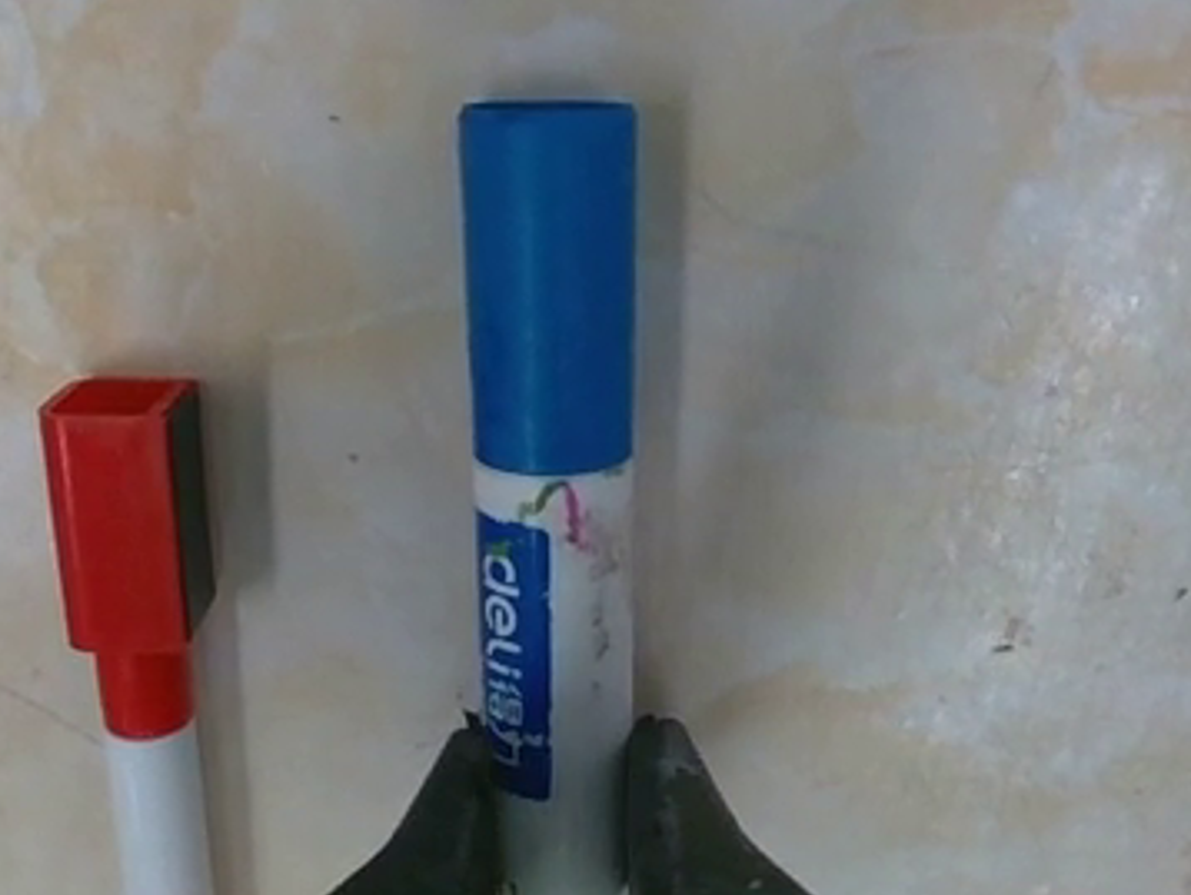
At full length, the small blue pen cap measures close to 3.1 centimetres.
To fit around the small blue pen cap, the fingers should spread 1.4 centimetres.
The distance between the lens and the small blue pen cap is 11.4 centimetres.
